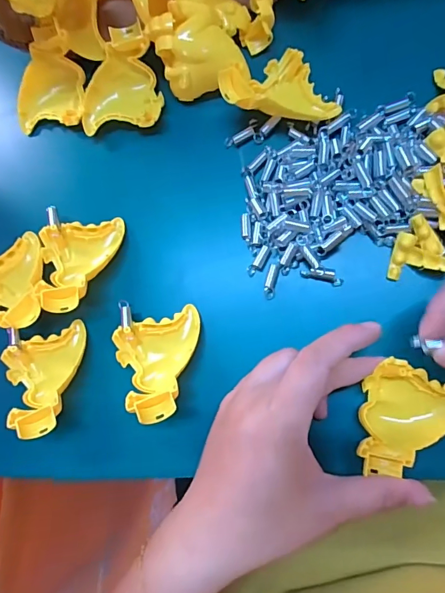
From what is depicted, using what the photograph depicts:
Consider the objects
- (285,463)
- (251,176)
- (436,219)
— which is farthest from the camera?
(251,176)

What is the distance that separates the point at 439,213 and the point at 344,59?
154 mm

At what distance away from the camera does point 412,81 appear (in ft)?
1.10

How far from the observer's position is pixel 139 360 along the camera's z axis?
0.29 m

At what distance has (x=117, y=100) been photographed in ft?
1.02

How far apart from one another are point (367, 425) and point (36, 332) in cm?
22.7

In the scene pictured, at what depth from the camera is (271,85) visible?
0.30 meters

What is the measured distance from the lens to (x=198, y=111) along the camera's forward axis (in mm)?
309

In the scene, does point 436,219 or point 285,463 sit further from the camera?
point 436,219

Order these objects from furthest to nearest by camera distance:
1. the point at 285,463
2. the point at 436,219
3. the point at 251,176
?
the point at 251,176, the point at 436,219, the point at 285,463

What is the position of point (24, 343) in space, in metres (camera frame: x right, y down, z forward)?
(-0.138, 0.033, 0.296)

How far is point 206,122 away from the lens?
1.008 ft

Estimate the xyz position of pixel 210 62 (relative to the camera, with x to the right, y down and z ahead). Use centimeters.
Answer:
(-0.8, -16.0, 28.9)

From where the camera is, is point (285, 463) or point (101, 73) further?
point (101, 73)

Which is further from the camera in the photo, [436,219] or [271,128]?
[271,128]

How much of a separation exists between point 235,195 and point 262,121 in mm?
55

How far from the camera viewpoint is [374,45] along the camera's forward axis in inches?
12.80

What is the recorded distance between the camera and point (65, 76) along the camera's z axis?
0.32m

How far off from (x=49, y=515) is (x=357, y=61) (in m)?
0.48

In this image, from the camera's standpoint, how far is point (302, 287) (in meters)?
0.29

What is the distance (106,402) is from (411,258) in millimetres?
225

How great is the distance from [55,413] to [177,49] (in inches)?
9.77

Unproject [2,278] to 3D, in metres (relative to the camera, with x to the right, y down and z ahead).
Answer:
(-0.163, -0.013, 0.313)
